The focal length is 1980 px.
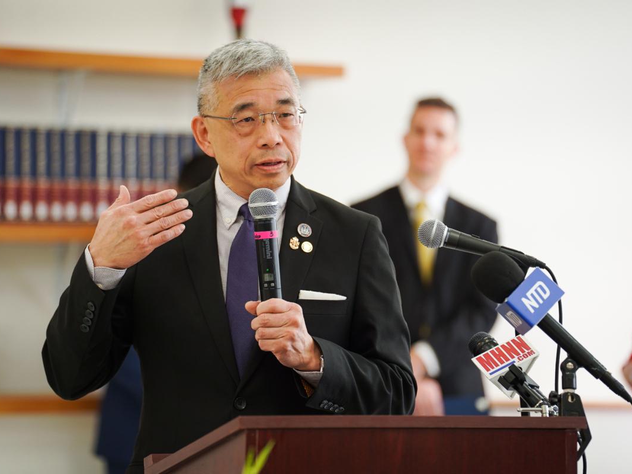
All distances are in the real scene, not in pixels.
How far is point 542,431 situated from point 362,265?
4.00 ft

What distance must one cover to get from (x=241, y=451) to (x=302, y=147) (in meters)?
6.49

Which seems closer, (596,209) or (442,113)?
(442,113)

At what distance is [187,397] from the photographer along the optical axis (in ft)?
12.5

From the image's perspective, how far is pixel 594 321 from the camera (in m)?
9.50

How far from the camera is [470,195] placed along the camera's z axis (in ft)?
31.0

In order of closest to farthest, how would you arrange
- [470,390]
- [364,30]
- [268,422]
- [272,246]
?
[268,422], [272,246], [470,390], [364,30]

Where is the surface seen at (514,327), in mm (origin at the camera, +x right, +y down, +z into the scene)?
(308, 141, 3073)

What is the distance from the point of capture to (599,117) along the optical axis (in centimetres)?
967

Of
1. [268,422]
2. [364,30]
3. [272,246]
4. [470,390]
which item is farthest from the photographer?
[364,30]

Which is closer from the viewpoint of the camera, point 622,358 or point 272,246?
point 272,246

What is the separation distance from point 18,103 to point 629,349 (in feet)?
10.4

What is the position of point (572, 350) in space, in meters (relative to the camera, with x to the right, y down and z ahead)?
(0.39, 0.17, 3.04)

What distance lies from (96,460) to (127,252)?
5296 millimetres

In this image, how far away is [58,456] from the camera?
871cm

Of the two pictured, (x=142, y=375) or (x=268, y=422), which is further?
(x=142, y=375)

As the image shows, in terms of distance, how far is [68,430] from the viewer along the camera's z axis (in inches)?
344

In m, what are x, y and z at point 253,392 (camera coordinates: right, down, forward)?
(-0.12, 0.29, 3.75)

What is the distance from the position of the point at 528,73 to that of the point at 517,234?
78 cm

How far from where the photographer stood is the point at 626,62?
970 centimetres

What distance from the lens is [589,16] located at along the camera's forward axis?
31.7 feet

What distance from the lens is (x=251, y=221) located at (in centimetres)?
408

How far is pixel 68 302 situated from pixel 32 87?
507 centimetres
